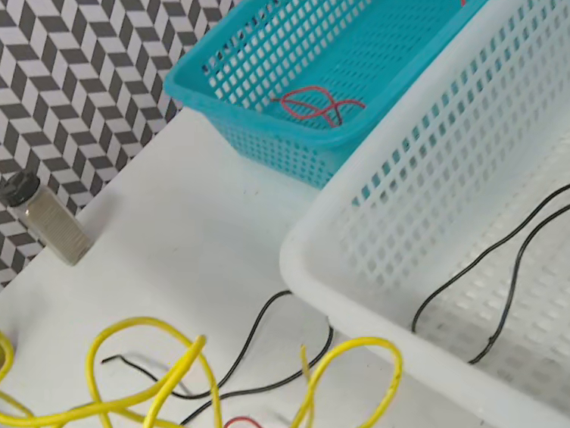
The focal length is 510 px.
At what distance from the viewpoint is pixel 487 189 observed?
1.386 feet

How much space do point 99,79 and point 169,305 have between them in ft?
1.140

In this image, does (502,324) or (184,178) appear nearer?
(502,324)

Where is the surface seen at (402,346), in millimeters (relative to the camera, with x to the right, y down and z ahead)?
(56, 63, 259)

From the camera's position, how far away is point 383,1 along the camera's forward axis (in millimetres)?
687

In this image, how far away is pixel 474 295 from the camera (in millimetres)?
388

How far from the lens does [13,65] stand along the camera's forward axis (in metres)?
0.598

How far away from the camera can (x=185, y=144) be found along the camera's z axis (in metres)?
0.673

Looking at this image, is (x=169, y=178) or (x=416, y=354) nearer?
(x=416, y=354)

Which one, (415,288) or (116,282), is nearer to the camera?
(415,288)

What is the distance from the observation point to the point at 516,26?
1.345ft

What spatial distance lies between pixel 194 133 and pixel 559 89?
0.398m

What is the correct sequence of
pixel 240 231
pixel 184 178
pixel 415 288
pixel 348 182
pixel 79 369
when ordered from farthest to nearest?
1. pixel 184 178
2. pixel 240 231
3. pixel 79 369
4. pixel 415 288
5. pixel 348 182

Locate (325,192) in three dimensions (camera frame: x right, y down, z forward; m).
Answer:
(0.023, -0.010, 0.340)

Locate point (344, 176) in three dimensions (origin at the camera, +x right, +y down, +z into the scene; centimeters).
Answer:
(3.5, -1.9, 34.2)

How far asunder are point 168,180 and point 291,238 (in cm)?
35.2

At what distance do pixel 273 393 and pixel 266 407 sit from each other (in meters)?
0.012

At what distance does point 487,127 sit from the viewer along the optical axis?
1.350 ft

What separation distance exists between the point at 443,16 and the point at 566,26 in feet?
0.643

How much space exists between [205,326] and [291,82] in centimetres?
31.0

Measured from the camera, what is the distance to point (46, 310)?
54.0 cm

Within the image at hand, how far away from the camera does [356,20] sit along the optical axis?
67.1 cm

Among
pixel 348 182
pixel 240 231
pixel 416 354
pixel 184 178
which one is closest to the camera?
pixel 416 354
